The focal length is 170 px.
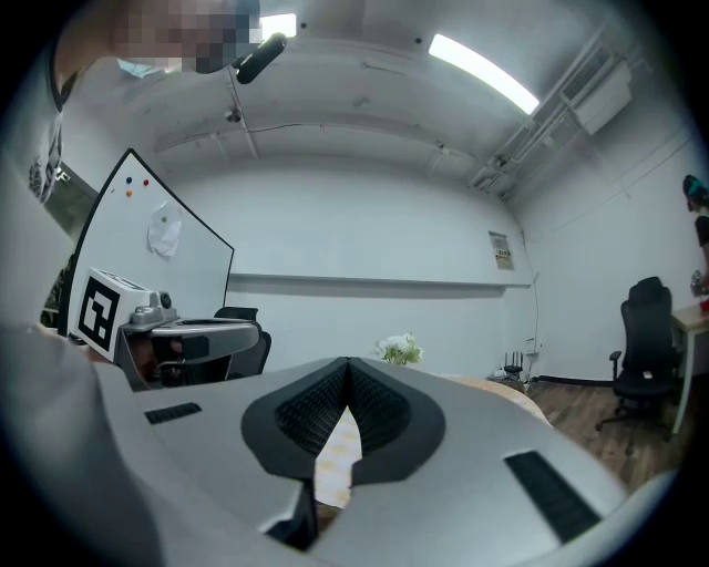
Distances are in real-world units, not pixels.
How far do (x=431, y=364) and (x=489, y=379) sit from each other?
2.921ft

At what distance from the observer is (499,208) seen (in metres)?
2.101

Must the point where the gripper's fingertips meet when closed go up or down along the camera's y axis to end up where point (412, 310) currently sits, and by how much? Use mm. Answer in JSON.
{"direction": "down", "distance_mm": 285}

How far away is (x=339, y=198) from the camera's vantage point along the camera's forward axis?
1686 mm

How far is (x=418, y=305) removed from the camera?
164.8 centimetres

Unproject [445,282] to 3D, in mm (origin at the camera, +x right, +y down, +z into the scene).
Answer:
(992, 58, 1636)

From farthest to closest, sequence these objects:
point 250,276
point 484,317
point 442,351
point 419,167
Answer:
point 419,167 → point 484,317 → point 442,351 → point 250,276

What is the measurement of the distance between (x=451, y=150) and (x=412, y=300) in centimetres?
185.3

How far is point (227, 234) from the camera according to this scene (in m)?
1.429

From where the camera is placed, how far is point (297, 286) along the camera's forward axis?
5.049 ft

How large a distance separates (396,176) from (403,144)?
426 millimetres

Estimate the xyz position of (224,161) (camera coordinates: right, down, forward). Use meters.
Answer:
(-1.763, -1.603, 1.669)

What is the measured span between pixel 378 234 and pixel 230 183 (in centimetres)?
186.2

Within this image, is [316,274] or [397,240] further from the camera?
[397,240]

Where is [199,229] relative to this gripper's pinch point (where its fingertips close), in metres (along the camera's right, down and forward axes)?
(-1.060, -0.387, 0.793)

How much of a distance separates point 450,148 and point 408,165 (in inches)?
23.94

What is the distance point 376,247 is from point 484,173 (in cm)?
214.8

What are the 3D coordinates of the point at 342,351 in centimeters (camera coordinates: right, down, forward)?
(-8.9, 67.3, 143.4)

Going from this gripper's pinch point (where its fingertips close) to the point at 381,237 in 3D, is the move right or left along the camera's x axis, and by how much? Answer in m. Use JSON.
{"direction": "right", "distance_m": 0.297}

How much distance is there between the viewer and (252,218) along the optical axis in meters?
1.505

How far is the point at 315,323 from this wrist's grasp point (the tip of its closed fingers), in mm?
1455

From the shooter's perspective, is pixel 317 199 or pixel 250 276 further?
pixel 317 199

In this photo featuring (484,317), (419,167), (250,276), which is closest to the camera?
(250,276)

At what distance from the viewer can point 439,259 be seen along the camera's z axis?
1.657 metres

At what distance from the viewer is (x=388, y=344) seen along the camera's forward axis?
523mm

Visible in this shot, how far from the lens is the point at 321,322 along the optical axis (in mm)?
1484

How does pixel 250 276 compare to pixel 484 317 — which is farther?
pixel 484 317
